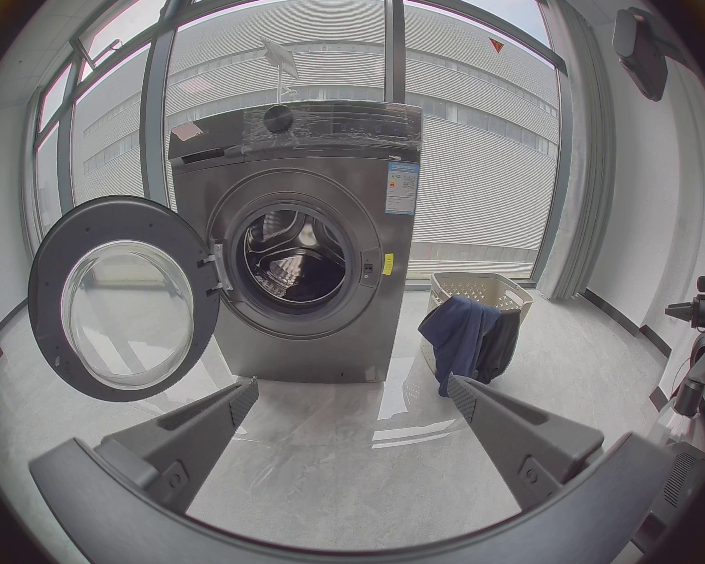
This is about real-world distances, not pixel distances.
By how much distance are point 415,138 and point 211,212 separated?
0.485 m

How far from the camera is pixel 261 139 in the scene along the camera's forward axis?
33.2cm

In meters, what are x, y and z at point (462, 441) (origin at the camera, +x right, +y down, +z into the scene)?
(0.348, 0.504, 0.486)

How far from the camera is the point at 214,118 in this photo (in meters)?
0.306

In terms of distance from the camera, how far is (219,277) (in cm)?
48.5

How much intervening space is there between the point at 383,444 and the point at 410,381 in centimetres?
27.0

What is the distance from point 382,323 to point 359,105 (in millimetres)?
535

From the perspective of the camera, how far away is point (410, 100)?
0.892m

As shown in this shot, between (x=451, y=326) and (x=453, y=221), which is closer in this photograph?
(x=451, y=326)

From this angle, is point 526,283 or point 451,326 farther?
point 526,283

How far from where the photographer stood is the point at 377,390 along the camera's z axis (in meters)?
0.682

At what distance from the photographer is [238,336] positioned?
57.5cm

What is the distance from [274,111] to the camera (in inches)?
12.08

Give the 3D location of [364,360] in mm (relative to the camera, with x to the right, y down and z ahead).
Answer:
(39, 255, 634)

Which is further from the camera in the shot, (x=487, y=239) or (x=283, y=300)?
(x=487, y=239)

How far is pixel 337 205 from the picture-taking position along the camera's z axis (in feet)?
1.382

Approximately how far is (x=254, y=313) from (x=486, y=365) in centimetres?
79.8

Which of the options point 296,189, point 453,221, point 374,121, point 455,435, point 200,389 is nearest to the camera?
point 374,121

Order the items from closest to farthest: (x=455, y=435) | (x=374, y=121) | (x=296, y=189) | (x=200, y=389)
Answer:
(x=374, y=121) → (x=296, y=189) → (x=455, y=435) → (x=200, y=389)

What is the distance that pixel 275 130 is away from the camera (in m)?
0.326

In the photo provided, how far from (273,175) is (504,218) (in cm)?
157.9

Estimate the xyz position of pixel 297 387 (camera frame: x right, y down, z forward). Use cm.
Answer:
(-20.2, 38.6, 67.7)

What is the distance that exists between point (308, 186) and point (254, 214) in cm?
13.8
